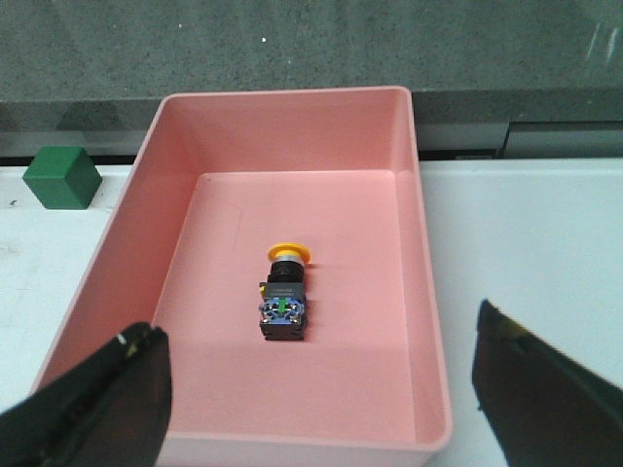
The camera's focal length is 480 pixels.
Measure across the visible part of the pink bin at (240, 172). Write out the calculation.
Actual size ≈ 23.5 cm
Edge pixels: (80, 287), (431, 275)
Size in the image = √((431 − 80)² + (287 − 275)²) = 351 px
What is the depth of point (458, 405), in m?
0.353
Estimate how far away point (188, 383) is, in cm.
38.0
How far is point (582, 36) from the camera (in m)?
0.496
